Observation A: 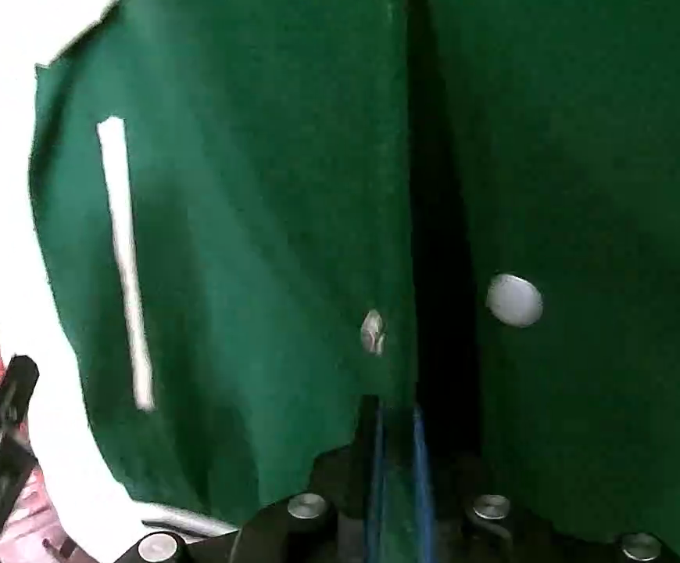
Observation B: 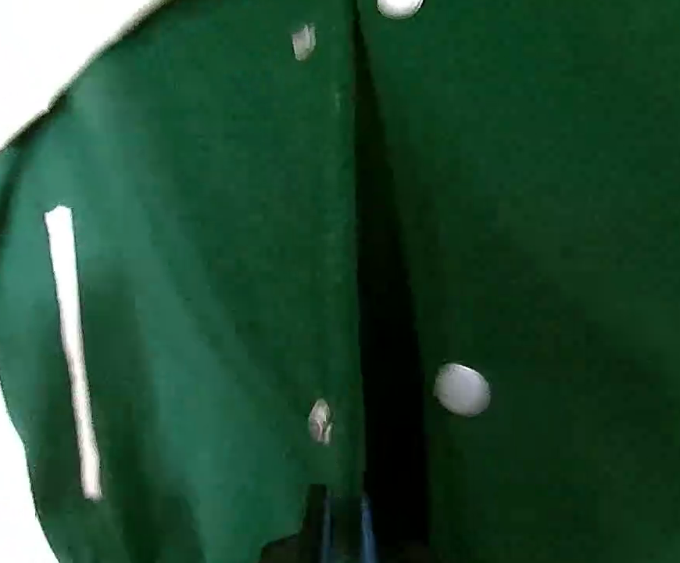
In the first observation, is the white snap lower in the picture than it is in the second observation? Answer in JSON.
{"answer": "no"}
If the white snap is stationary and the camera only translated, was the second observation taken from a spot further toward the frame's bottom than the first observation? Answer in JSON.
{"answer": "no"}
